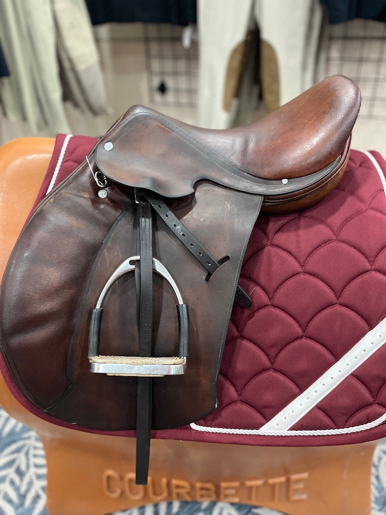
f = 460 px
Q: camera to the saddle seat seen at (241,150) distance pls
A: 75.5 centimetres.
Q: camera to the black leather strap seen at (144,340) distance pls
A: 67.1 centimetres.
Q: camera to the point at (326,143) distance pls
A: 72.9 centimetres.
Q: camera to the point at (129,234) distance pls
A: 71.4 centimetres.
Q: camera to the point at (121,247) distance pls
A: 71.0 centimetres.
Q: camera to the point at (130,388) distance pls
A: 74.1 centimetres.
